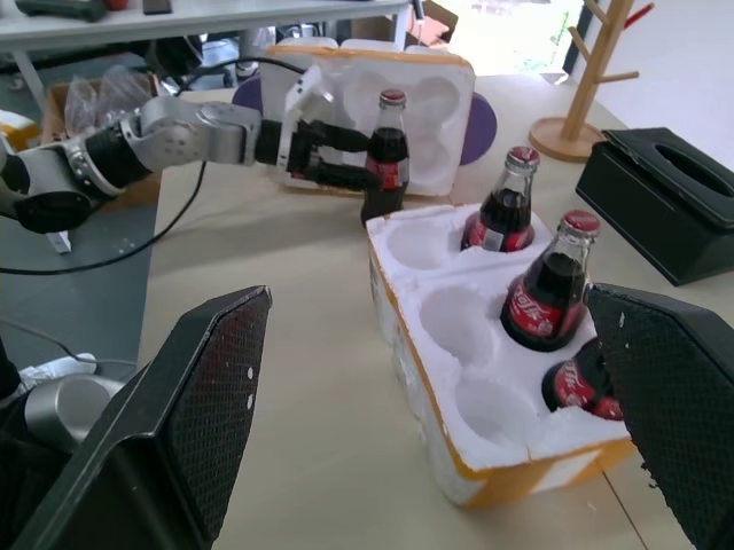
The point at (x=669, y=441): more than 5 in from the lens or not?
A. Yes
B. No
B
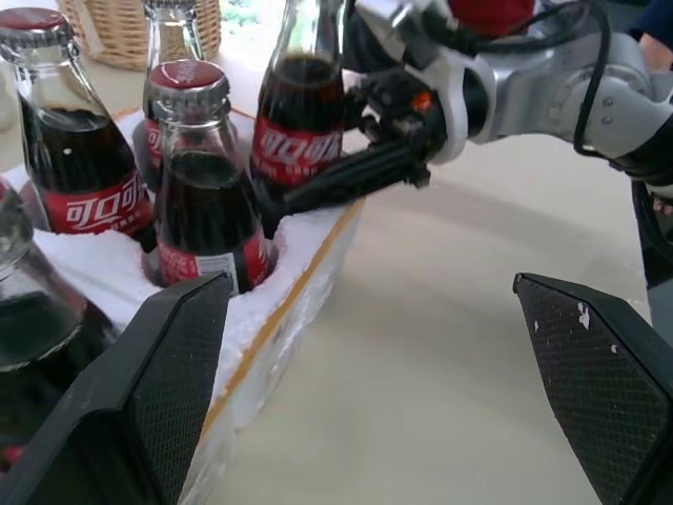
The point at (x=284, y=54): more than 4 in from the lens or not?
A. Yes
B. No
A
